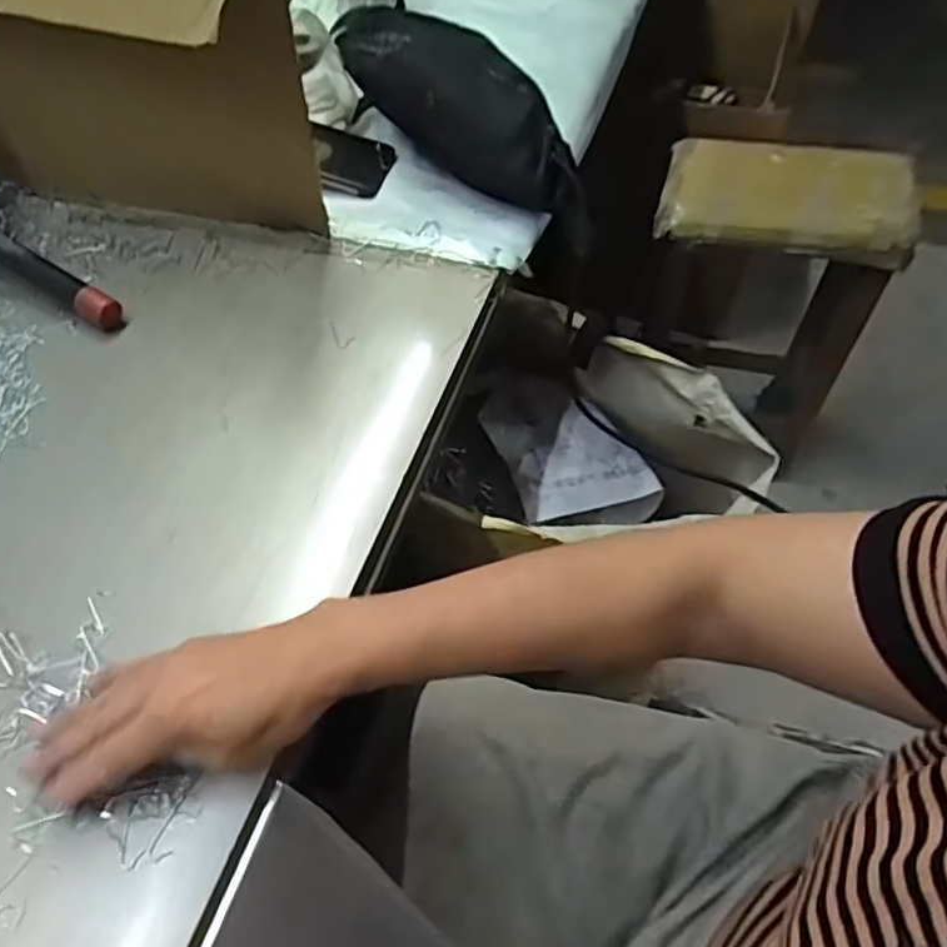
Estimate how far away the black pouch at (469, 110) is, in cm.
67.3
